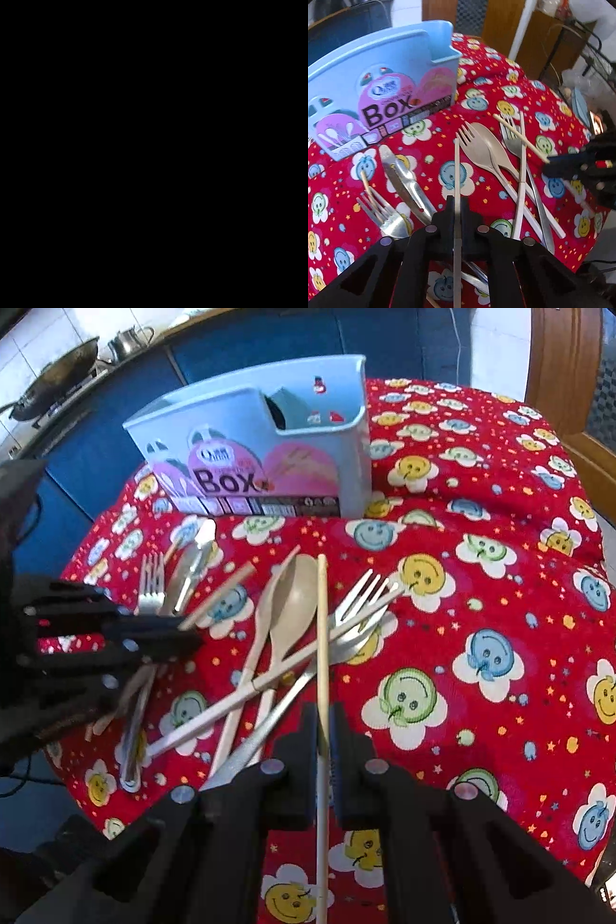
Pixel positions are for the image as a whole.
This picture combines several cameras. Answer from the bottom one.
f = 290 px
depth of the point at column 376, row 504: 22.5 centimeters
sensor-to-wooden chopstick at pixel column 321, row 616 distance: 14.0 centimeters
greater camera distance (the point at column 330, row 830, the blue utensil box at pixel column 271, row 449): the blue utensil box at pixel column 271, row 449
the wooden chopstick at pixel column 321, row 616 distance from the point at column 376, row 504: 13.6 centimeters
